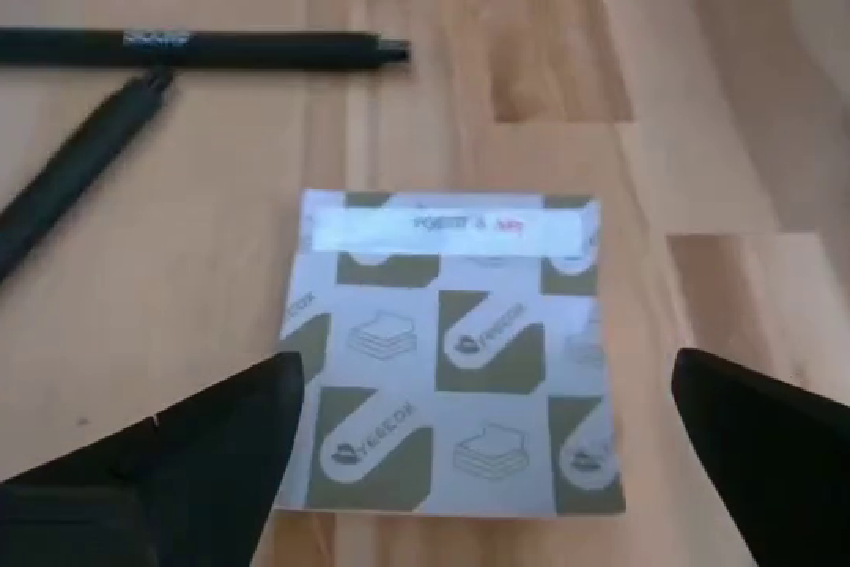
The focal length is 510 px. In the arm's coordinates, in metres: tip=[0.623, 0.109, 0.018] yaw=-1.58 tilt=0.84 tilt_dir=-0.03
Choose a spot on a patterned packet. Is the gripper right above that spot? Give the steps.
Patterned packet: at (454, 361)
Where the gripper would land: (493, 378)
Error right in the image ≈ -0.009 m
Error up in the image ≈ 0.004 m
Image right, in the arm's axes = (cos(yaw), sin(yaw)) = (cos(-1.58), sin(-1.58)) = (-0.009, -1.000)
Image up, in the arm's axes = (-sin(yaw), cos(yaw)) = (1.000, -0.009)
Move = error right × image right + error up × image up = -0.009 × (-0.009, -1.000) + 0.004 × (1.000, -0.009) = (0.004, 0.009) m
Target = tip + move = (0.623, 0.109) + (0.004, 0.009) = (0.627, 0.118) m
Distance to move = √(0.004² + 0.009²) = 0.010 m
Lined up (within 0.02 m)? 0.010 < 0.02, so yes
